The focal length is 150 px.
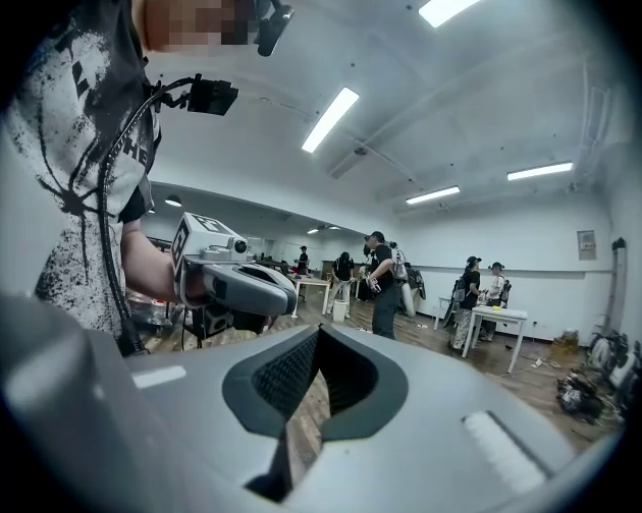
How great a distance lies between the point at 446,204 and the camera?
3296 millimetres

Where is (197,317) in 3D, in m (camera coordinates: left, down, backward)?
(0.159, 0.079, -0.161)

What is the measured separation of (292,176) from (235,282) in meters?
3.51

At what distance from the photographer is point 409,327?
2.99 meters

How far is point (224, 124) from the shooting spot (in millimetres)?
2128

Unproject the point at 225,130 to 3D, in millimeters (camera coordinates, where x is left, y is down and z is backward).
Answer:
(1906, -2488, -2230)

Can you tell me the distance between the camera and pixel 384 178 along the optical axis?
3.51 meters

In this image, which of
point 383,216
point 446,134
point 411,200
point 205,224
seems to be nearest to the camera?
point 205,224

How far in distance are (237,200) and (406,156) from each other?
353.1cm

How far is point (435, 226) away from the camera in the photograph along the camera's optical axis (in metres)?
3.92

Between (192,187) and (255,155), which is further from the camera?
(255,155)

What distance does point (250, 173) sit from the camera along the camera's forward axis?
2.67 meters

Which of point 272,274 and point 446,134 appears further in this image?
point 446,134

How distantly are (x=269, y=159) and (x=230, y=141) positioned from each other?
0.87m

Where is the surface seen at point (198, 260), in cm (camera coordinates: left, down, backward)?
(13.7, 0.5, -14.5)

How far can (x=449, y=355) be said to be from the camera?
1.68m

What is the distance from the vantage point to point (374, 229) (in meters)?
4.41

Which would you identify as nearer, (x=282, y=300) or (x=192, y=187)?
(x=282, y=300)

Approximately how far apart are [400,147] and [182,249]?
3.55 m

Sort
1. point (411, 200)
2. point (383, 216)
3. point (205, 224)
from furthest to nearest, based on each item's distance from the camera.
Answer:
point (383, 216) > point (411, 200) > point (205, 224)

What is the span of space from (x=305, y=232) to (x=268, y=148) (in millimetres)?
3326

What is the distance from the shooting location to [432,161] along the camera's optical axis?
244.9 centimetres

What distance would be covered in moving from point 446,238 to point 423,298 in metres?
1.88
